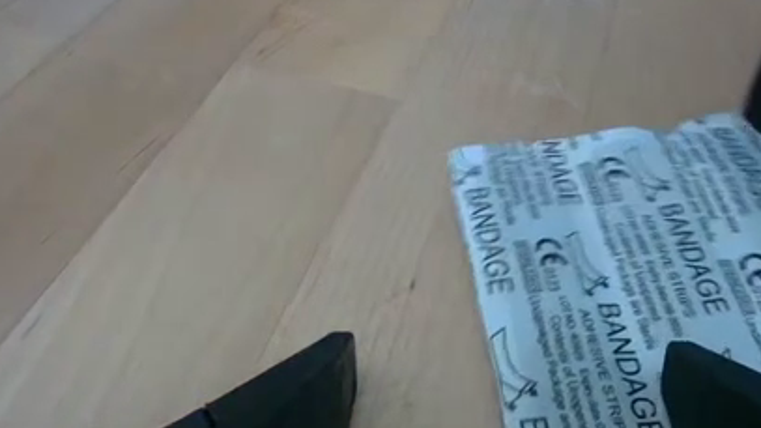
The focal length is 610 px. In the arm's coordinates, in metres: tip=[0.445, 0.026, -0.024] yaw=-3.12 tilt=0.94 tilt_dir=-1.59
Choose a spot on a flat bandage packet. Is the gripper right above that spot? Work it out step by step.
Flat bandage packet: at (625, 299)
Where the gripper would land: (508, 363)
Offset right in the picture ~ 0.018 m
Offset up in the picture ~ 0.006 m
Picture right, in the arm's axes = (cos(yaw), sin(yaw)) = (cos(-3.12), sin(-3.12)) = (-1.000, -0.022)
Picture up, in the arm's axes = (-sin(yaw), cos(yaw)) = (0.022, -1.000)
Move = offset right * picture right + offset up * picture up = 0.018 * (-1.000, -0.022) + 0.006 * (0.022, -1.000) = (-0.018, -0.006) m
New position = tip + move = (0.445, 0.026) + (-0.018, -0.006) = (0.427, 0.020) m
Length of the move = sqrt((-0.018)**2 + (-0.006)**2) = 0.019 m
Lined up (within 0.02 m)? 0.019 < 0.02, so yes
